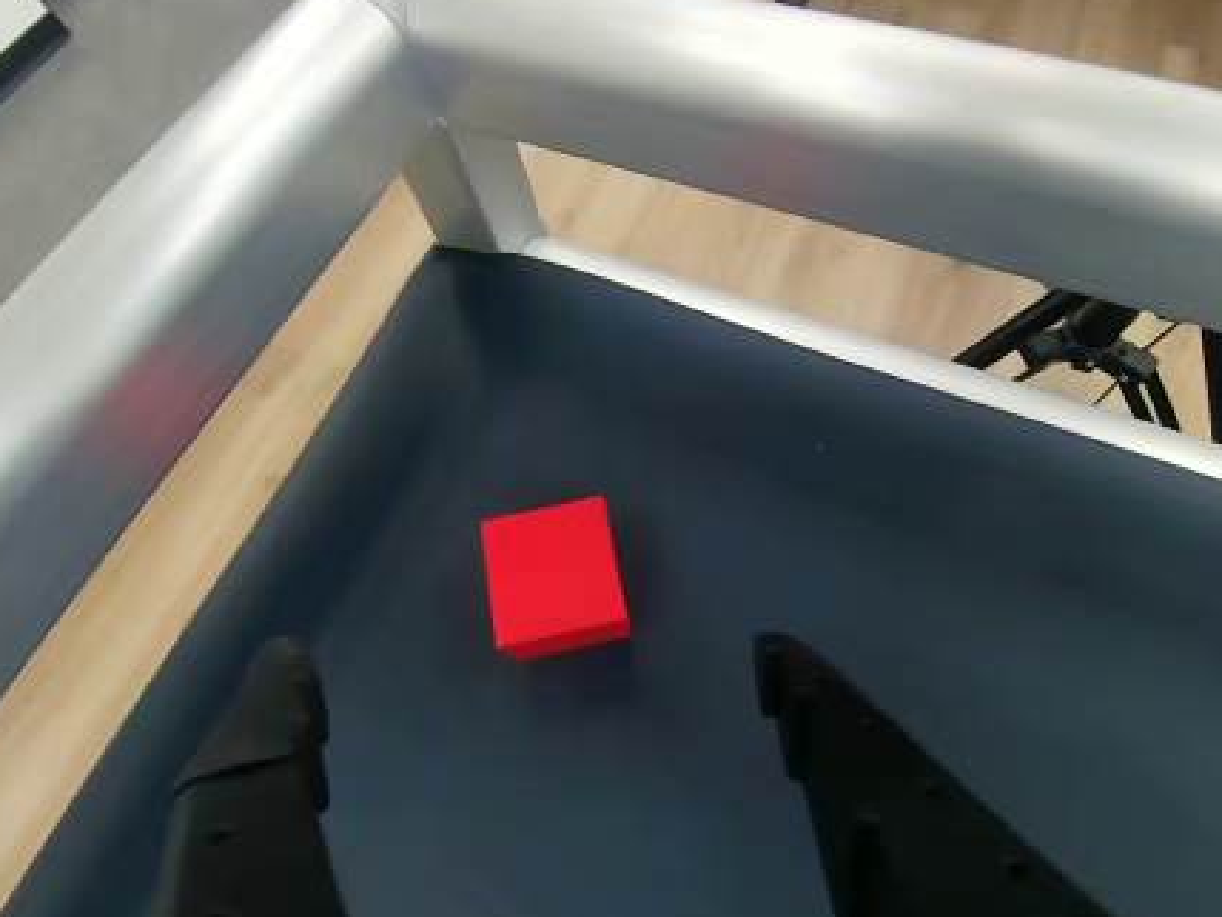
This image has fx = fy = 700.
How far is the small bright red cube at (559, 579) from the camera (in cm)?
15.7
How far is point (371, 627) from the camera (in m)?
0.186
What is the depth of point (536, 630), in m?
0.154
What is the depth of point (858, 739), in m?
0.094
